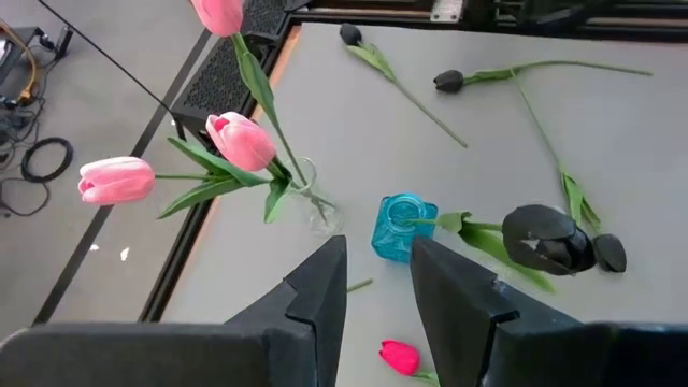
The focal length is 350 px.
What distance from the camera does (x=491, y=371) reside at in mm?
59

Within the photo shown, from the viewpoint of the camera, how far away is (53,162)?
6.159ft

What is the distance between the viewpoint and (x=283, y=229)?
524mm

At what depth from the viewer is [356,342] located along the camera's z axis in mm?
439

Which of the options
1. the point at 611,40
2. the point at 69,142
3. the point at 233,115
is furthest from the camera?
the point at 69,142

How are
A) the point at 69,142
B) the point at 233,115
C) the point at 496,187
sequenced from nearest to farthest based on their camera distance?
the point at 233,115 < the point at 496,187 < the point at 69,142

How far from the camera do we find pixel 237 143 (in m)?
0.20

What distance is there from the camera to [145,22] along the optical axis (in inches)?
90.16

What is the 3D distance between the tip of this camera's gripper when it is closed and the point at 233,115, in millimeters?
136

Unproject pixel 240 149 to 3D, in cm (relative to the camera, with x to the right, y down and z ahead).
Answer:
(-6.3, -2.8, 20.5)

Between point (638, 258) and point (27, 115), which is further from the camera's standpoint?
point (27, 115)

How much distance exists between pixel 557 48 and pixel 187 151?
59.7cm

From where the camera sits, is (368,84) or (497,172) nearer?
(497,172)

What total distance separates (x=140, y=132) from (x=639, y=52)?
6.730 ft

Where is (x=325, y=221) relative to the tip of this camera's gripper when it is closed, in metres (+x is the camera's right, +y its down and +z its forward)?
(-0.042, 0.018, 0.405)

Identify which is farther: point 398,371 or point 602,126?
point 602,126

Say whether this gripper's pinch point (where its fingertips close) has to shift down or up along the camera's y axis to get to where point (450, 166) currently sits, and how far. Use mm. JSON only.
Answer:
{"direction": "up", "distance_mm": 65}

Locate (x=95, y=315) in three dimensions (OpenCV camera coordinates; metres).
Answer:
(-1.068, 0.502, 1.463)

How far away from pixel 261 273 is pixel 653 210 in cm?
52.7

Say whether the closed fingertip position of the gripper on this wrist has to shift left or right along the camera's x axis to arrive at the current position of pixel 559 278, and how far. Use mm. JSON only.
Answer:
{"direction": "right", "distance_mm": 254}

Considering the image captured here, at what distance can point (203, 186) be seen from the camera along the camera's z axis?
30.3cm

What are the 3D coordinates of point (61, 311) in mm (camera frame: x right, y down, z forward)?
(-1238, 496, 1496)

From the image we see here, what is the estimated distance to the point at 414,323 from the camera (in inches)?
17.20

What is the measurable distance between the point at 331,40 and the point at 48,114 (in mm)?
2234

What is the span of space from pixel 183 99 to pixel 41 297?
1.24 meters

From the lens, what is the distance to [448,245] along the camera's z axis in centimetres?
47.2

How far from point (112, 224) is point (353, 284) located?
1624 millimetres
